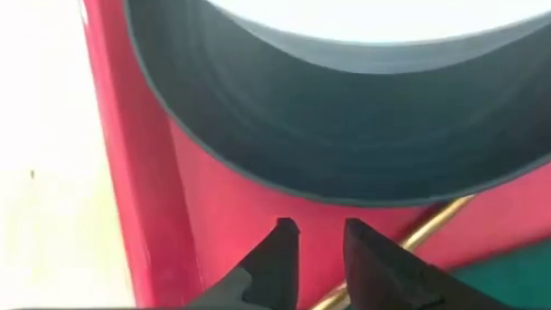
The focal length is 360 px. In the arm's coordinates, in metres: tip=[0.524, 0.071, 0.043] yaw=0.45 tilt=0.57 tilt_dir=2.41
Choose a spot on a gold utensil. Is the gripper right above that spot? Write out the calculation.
Gold utensil: at (331, 307)
Going straight down, the gripper lands at: (337, 244)
Offset right in the image: about -0.003 m
Offset up in the image: about -0.025 m
Image right, in the arm's axes = (cos(yaw), sin(yaw)) = (cos(0.45), sin(0.45)) = (0.900, 0.435)
Image up, in the arm's axes = (-sin(yaw), cos(yaw)) = (-0.435, 0.900)
Move = offset right * image right + offset up * image up = -0.003 * (0.900, 0.435) + (-0.025) * (-0.435, 0.900) = (0.008, -0.024) m
New position = tip + move = (0.524, 0.071) + (0.008, -0.024) = (0.532, 0.047) m
Distance to move = sqrt(0.008^2 + (-0.024)^2) = 0.025 m
Lined up (within 0.02 m)? 0.025 >= 0.02, so no
